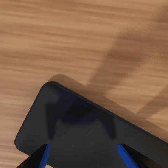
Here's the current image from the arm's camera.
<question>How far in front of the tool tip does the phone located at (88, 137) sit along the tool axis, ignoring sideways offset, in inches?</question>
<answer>0.3 in.</answer>
